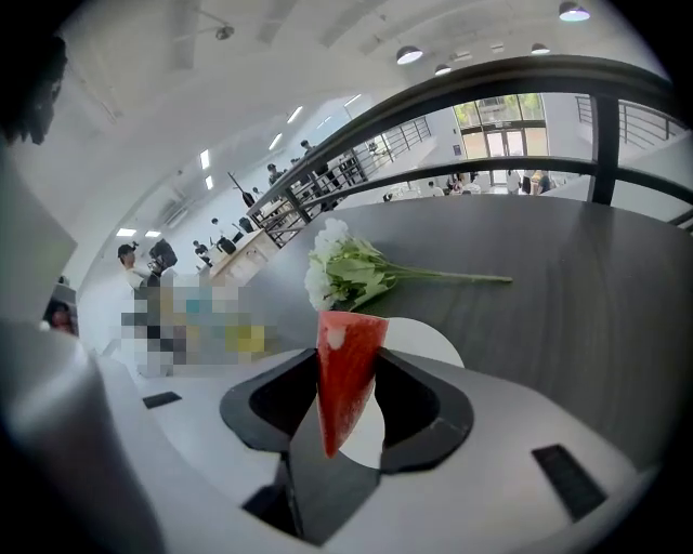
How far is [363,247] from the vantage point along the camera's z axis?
0.253 metres

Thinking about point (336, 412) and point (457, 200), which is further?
point (457, 200)

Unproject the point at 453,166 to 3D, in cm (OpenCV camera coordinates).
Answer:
(28.1, -28.6, 34.0)

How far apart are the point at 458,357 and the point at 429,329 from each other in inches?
1.71

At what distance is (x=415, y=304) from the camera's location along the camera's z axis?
0.675ft

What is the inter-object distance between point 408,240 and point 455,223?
0.096m

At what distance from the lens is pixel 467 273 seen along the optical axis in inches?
7.66

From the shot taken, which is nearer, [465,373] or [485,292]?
[465,373]

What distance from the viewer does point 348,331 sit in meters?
0.078

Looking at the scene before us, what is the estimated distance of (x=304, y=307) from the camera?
0.314 m

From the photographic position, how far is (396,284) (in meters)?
0.244

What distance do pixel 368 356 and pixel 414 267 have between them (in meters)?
0.199

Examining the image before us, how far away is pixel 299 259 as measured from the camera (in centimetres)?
48.8

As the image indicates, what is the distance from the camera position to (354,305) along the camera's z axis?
9.96 inches

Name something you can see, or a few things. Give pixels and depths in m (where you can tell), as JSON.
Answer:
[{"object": "watermelon", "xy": [343, 380], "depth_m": 0.079}, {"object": "round white plate", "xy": [435, 342], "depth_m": 0.154}, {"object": "matte dark table", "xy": [563, 292]}]

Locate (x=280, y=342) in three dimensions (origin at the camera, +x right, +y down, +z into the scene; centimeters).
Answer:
(-12.1, 12.5, 27.6)

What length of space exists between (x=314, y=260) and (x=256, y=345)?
20.8 centimetres

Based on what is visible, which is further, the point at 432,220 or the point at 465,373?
the point at 432,220
